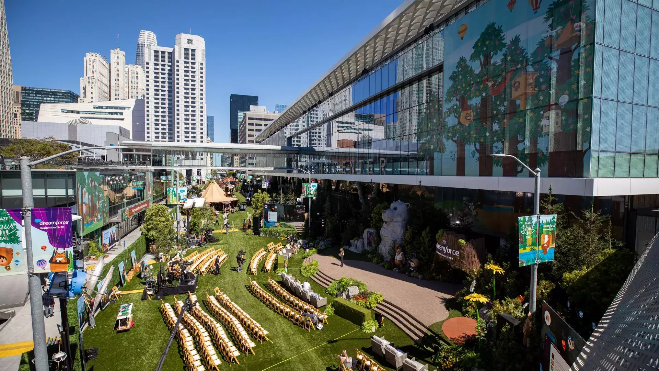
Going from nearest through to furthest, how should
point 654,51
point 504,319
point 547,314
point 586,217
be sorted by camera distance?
point 547,314 → point 504,319 → point 586,217 → point 654,51

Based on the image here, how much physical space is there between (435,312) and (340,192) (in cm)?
2457

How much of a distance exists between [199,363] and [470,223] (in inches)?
620

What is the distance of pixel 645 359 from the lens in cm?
237

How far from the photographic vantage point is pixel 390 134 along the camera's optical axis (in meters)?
29.0

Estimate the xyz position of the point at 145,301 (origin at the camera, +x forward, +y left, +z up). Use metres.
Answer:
(17.95, 9.83, -6.20)

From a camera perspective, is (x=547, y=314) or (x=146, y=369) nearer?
(x=547, y=314)

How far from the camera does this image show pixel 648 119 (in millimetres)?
15383

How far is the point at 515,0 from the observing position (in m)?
16.8

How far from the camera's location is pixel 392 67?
29578 mm

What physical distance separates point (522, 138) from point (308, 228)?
21.9 metres

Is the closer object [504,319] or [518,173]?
[504,319]

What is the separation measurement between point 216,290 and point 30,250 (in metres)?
11.6

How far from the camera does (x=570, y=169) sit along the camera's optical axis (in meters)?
14.3

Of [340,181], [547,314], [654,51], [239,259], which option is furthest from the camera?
[340,181]

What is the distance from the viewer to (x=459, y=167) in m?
20.4

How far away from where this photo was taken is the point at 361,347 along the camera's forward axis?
13.2 metres

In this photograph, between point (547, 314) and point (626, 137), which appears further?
point (626, 137)

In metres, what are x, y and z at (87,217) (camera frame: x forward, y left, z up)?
(23.92, 17.29, -2.31)

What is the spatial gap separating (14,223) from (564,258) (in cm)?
1725

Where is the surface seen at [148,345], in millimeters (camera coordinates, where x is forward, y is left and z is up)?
(13586, 7345, -6455)

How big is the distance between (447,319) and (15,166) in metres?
27.3

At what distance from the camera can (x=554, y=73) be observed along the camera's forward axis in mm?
14859
